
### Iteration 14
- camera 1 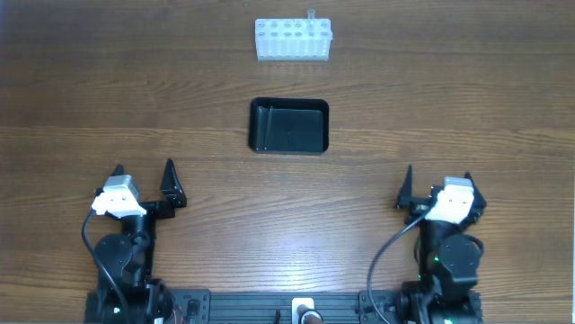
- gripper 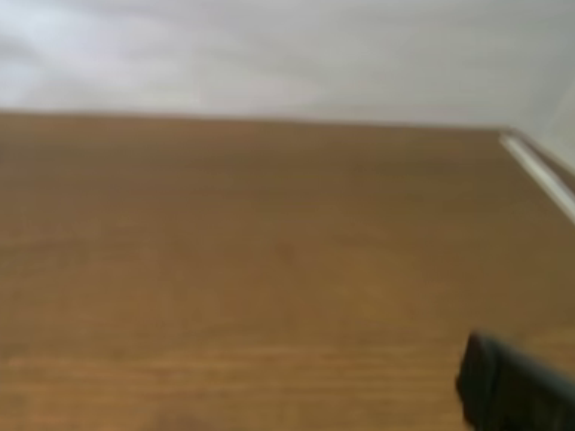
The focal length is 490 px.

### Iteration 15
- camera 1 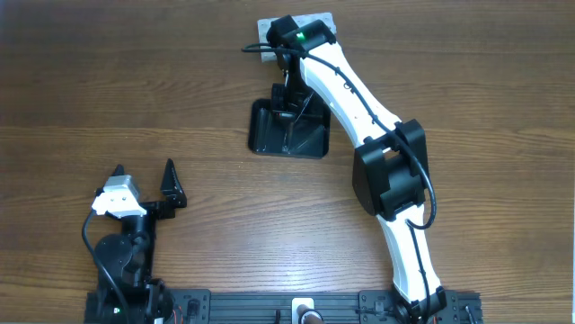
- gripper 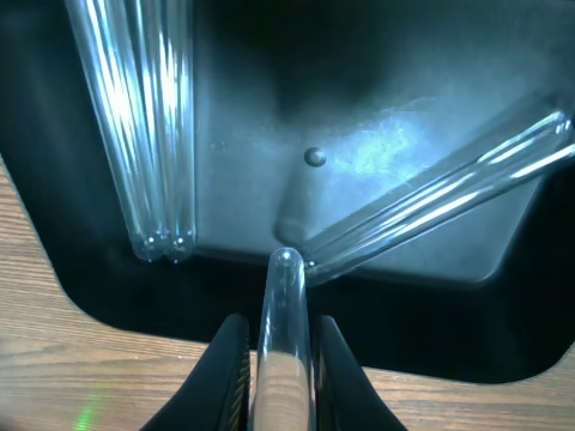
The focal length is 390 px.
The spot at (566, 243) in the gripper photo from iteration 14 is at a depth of twenty-one inches.
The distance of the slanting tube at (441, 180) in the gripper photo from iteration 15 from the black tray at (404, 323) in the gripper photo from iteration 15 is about two inches.
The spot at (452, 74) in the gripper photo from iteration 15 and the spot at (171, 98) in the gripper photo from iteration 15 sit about four inches from each other.
